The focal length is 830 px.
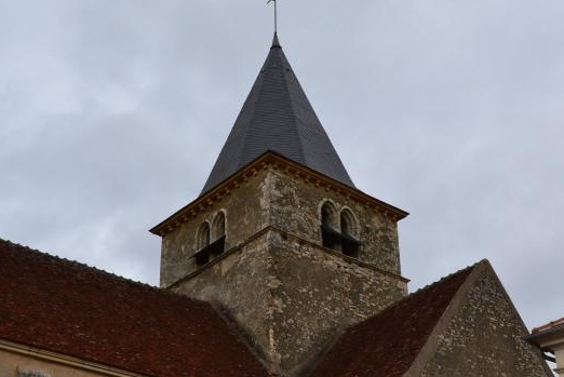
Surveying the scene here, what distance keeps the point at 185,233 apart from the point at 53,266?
556 centimetres

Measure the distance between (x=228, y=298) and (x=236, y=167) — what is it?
11.8 ft

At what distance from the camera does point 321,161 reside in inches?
849

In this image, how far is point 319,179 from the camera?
20.4 meters

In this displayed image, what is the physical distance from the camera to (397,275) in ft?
67.8

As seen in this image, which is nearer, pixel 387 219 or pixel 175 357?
pixel 175 357

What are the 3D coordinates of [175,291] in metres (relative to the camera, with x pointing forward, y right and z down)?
(21.30, -2.73, 2.64)

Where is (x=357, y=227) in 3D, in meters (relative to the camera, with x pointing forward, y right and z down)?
(20.74, 1.88, 0.97)

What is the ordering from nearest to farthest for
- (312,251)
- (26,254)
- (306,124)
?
(26,254), (312,251), (306,124)

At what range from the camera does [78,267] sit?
1714 cm

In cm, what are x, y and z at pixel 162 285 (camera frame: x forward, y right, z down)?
(2162, -311, 254)

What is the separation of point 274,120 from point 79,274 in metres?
7.80

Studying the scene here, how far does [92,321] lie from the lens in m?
14.8

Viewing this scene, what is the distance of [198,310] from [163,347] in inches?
132

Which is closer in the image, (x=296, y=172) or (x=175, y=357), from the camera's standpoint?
(x=175, y=357)

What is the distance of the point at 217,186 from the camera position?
20588 mm

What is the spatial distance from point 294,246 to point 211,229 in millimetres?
2734

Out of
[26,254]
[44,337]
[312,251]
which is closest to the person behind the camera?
[44,337]

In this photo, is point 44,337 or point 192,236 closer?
point 44,337

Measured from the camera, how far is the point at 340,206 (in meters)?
20.7

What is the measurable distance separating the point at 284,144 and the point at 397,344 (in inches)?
290

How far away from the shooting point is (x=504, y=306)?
1670 cm

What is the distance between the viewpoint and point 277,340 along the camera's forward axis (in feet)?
57.2
